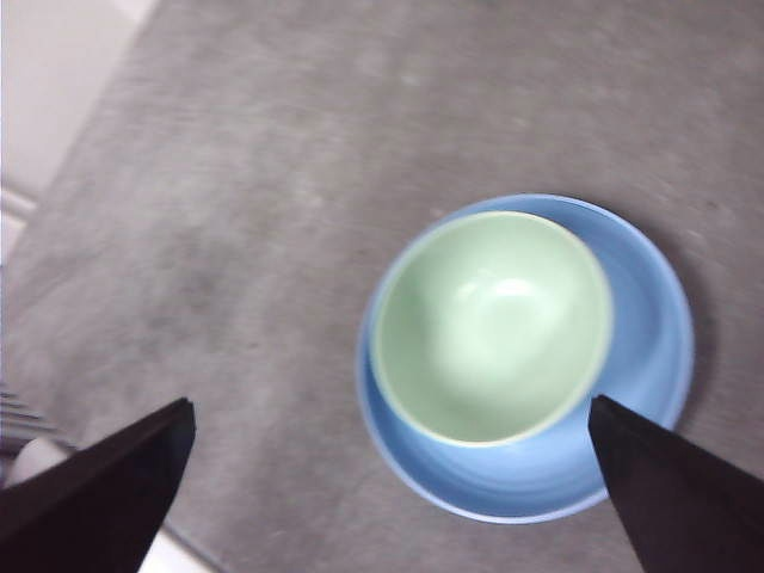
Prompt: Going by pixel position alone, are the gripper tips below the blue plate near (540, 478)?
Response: No.

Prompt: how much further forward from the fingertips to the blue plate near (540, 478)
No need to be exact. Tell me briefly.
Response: Still 6 inches.

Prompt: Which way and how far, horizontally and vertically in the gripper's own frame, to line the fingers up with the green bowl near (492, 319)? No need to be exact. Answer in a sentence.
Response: Move the gripper 3 inches to the right and 3 inches down.

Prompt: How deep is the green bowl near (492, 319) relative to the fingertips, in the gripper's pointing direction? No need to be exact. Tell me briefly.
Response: That'd be 9 inches.

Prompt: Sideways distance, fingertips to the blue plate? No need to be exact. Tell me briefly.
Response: Approximately 3 inches to the right.

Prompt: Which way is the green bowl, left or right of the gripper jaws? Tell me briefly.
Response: The green bowl? right.

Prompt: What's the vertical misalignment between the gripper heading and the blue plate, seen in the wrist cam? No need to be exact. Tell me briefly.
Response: Approximately 6 inches down.

